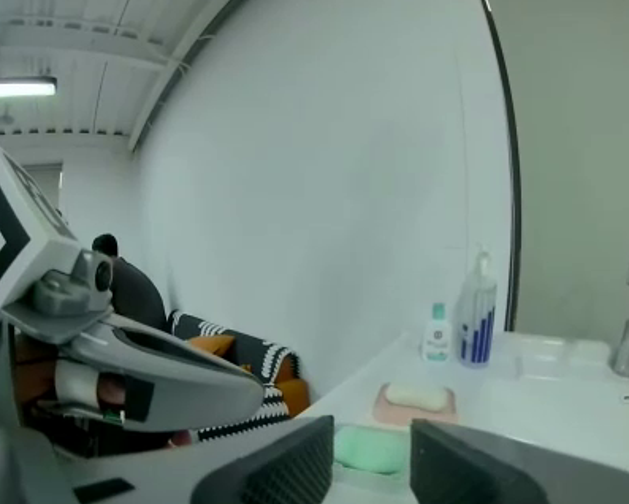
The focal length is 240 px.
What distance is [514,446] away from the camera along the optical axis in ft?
0.149

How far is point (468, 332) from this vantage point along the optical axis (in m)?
0.369

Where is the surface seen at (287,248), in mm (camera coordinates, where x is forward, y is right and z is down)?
(886, -98, -15)

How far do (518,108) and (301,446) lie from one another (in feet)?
2.820

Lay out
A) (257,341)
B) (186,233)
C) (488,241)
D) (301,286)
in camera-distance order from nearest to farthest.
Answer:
(488,241)
(301,286)
(257,341)
(186,233)

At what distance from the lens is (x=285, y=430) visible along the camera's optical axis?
0.265 feet

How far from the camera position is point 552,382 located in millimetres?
238

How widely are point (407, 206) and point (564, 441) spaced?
1.869 feet

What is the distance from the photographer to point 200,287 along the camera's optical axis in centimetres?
149.1

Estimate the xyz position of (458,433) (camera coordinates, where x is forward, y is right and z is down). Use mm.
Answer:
(65, 55, 71)

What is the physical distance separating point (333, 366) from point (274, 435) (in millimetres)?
740

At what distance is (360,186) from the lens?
67.1cm

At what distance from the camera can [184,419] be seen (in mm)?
90

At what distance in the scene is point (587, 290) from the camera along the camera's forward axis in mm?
360

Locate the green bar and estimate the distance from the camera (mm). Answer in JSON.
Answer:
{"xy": [369, 449], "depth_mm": 200}

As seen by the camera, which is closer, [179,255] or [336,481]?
[336,481]

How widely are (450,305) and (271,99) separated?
1045 millimetres

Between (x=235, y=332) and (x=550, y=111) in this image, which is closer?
(x=550, y=111)
